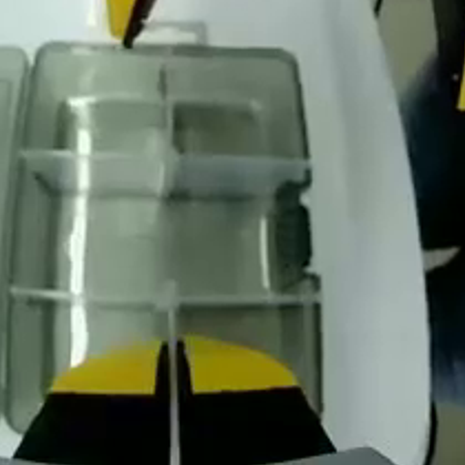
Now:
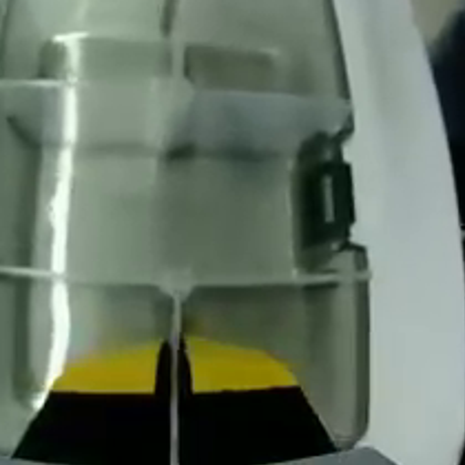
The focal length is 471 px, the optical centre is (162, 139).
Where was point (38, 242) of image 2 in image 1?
[60, 269]
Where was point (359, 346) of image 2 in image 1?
[315, 352]
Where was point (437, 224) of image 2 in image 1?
[400, 250]
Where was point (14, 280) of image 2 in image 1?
[43, 301]
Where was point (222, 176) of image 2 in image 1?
[212, 214]
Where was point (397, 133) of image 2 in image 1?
[364, 172]
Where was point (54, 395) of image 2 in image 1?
on the gripper
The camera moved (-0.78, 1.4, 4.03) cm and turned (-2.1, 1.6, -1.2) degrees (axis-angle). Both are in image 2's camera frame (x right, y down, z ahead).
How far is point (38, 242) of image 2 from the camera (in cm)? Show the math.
Match in image 1: (60, 269)
Lens distortion: too large to triangulate
Depth by eye ≈ 16.9 cm
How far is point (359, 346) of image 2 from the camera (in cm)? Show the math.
Match in image 1: (315, 352)
Lens distortion: too large to triangulate
Depth by eye ≈ 12.4 cm
